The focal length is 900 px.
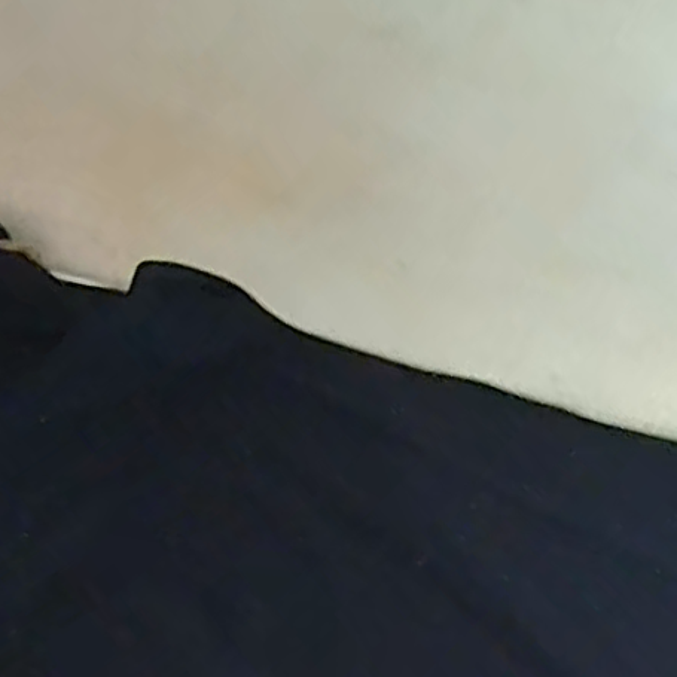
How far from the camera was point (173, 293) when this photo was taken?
1.136 metres

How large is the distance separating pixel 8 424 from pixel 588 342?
75.8 cm

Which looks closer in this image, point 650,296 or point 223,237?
point 650,296

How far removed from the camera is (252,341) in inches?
44.97

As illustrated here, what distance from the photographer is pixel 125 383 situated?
3.663ft

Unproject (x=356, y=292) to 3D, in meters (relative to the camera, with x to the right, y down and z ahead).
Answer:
(0.028, -0.073, 1.423)

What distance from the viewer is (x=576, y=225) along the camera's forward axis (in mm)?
1187

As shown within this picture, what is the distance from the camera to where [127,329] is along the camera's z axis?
43.82 inches

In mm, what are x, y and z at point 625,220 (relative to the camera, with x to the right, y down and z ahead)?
(365, -150, 1159)

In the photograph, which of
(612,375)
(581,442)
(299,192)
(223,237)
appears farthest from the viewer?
(223,237)

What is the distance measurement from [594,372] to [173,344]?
57.4cm

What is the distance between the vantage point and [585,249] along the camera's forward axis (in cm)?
119.7

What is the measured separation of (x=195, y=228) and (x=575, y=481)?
0.958 metres

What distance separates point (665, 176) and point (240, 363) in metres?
0.572

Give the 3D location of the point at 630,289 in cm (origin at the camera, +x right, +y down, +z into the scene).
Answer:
(38.0, -6.5, 119.1)

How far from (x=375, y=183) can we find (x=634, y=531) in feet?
2.135

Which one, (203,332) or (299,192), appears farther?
(299,192)

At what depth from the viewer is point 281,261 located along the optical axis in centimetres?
145.7

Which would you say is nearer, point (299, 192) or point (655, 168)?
point (655, 168)

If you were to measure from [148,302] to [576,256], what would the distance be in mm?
563

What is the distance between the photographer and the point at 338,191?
139.9cm

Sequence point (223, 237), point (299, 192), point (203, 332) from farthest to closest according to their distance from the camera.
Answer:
point (223, 237) → point (299, 192) → point (203, 332)

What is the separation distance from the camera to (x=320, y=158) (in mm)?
1398
